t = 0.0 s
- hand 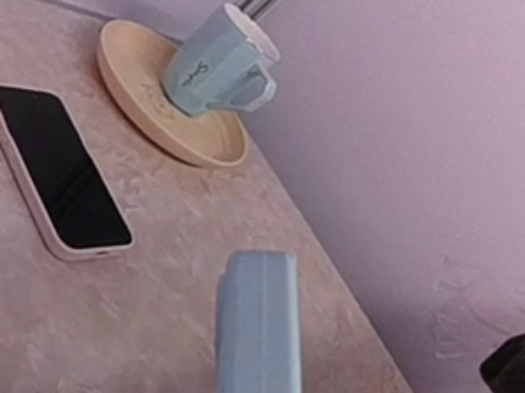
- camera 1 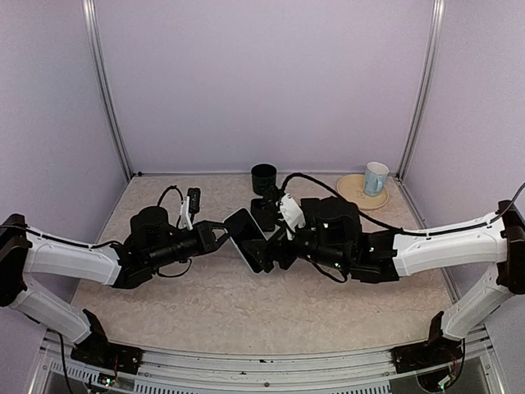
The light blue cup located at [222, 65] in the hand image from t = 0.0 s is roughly 120 millimeters across.
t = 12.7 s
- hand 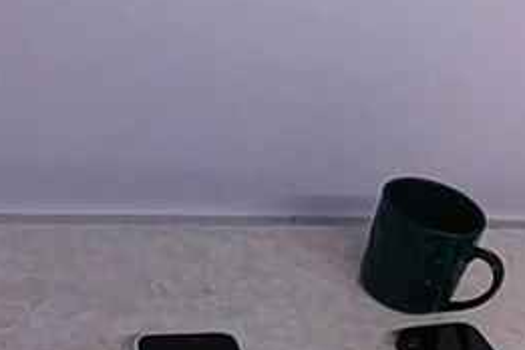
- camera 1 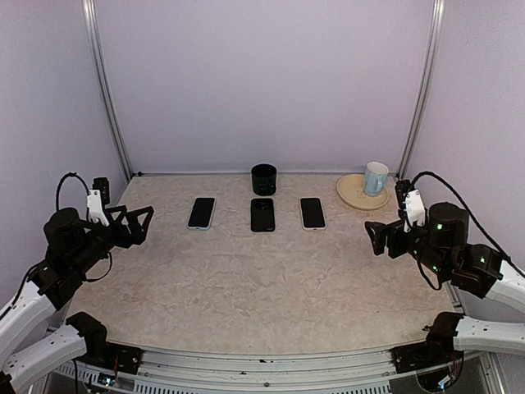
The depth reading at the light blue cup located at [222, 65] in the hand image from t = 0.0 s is 603 millimeters.
